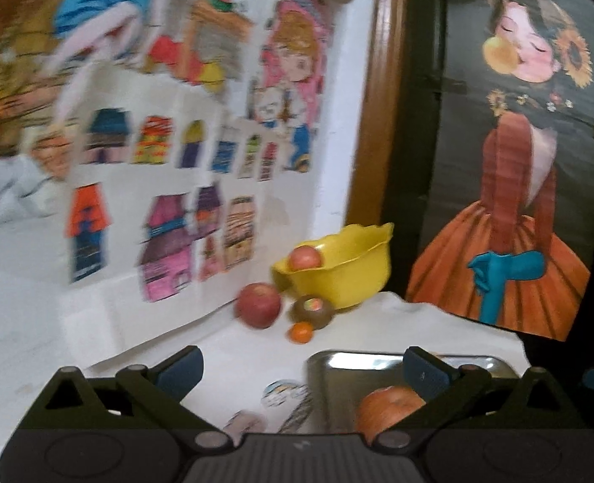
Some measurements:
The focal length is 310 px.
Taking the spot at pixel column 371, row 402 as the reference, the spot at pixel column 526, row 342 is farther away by 51.4 cm.
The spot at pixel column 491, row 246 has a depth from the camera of 77.6 cm.
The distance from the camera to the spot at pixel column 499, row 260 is 76.9 cm.
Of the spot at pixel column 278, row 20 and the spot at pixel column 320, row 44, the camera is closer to the spot at pixel column 278, row 20.
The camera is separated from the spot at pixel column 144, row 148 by 25.8 cm.
